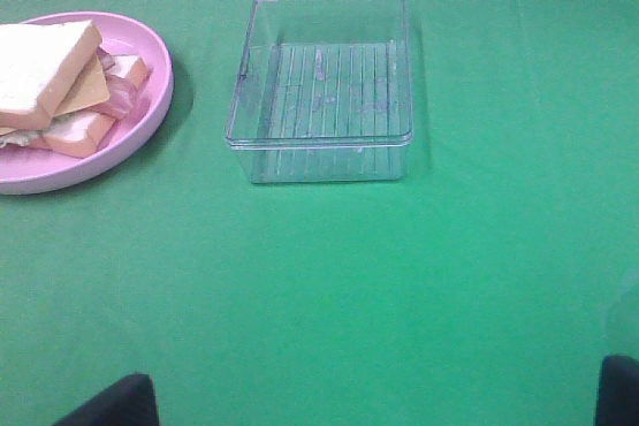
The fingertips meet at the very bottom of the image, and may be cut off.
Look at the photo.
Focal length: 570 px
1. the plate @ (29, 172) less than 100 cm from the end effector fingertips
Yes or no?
yes
